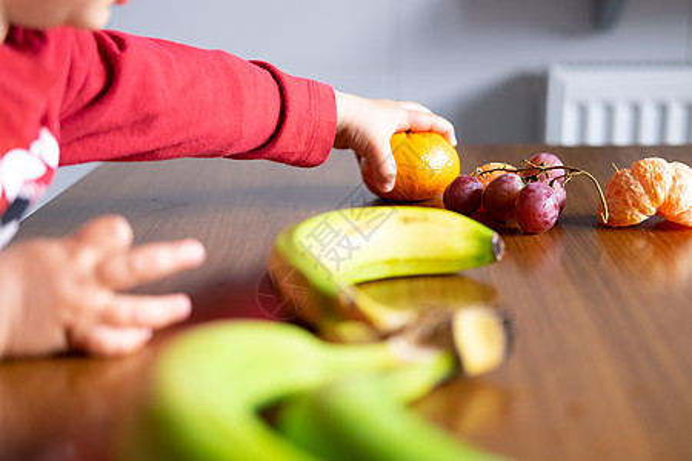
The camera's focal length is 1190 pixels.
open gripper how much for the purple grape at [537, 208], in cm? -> It measures about 2.5 centimetres.
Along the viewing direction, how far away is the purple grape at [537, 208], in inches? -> It's 28.4 inches away.
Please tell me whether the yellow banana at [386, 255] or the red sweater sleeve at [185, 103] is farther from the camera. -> The red sweater sleeve is more distant.
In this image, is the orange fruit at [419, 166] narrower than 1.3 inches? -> No
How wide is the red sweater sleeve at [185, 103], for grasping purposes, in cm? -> I'd say 7.3 centimetres.
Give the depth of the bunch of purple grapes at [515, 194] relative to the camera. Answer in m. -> Close to 0.742 metres.
